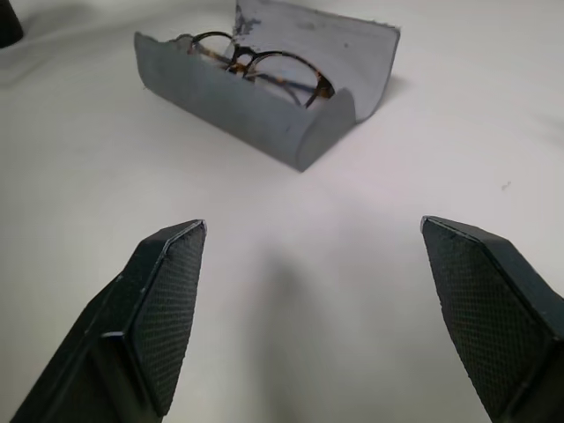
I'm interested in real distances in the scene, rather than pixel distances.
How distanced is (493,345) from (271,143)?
0.470ft

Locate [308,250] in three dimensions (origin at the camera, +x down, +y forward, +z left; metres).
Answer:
(0.018, 0.152, -0.015)

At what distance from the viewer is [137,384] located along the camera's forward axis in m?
0.061

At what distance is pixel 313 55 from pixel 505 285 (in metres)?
0.230

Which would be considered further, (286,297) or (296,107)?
(296,107)

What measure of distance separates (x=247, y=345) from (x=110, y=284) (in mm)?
72

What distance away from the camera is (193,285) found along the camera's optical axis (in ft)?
0.292

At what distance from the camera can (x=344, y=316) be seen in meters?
0.130

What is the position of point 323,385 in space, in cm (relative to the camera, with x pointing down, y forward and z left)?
(5.8, 11.4, -1.6)

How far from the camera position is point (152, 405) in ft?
0.214

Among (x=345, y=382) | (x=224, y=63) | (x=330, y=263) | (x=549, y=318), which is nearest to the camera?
(x=549, y=318)

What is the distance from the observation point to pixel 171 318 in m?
0.072

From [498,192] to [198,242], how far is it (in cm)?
15.1

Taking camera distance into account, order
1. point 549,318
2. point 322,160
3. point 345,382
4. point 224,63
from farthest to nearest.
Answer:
point 224,63
point 322,160
point 345,382
point 549,318

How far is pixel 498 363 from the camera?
0.217 feet

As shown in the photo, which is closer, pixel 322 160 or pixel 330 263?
pixel 330 263

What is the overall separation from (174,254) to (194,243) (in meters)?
0.016

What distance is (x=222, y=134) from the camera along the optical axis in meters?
0.220

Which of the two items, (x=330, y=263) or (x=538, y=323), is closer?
(x=538, y=323)

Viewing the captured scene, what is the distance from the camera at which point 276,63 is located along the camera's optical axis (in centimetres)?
26.1

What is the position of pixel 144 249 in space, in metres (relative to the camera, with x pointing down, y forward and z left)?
(0.008, 0.073, 0.028)

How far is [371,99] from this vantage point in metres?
0.228

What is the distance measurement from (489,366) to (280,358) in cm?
7.1
